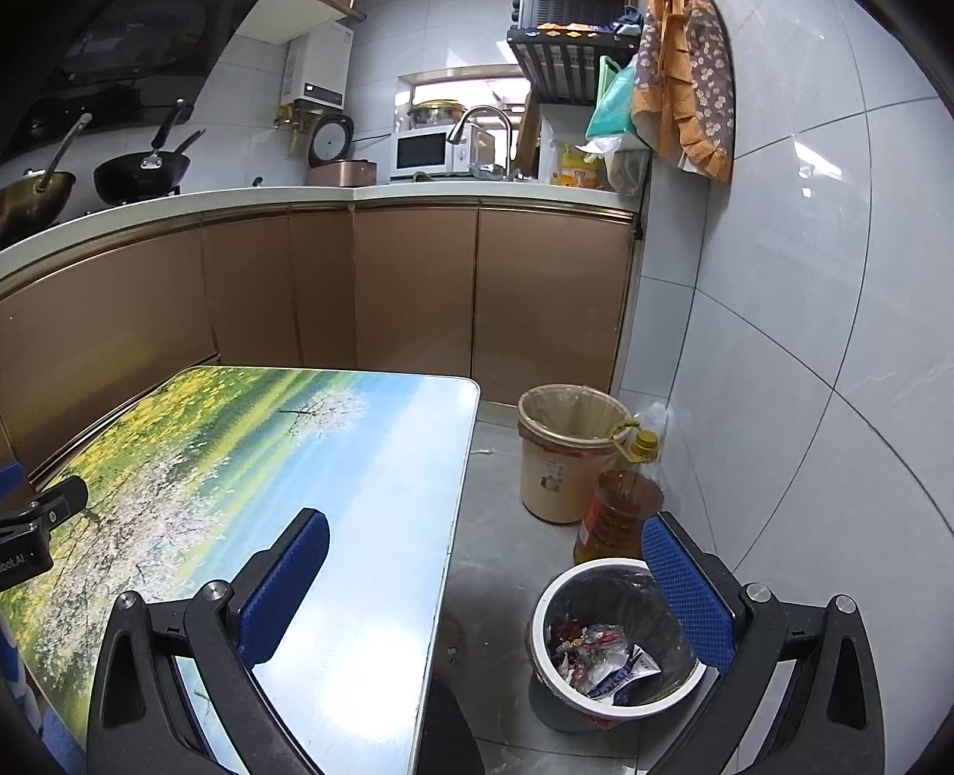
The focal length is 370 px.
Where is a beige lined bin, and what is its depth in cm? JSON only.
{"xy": [567, 453], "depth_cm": 75.8}
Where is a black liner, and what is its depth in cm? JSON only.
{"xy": [620, 644], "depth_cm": 44.1}
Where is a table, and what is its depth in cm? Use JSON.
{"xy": [251, 477], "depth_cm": 31.8}
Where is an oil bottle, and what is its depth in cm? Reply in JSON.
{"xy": [620, 513], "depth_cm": 64.4}
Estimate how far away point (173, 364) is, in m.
0.58
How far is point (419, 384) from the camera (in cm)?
51.4
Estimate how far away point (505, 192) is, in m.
0.93
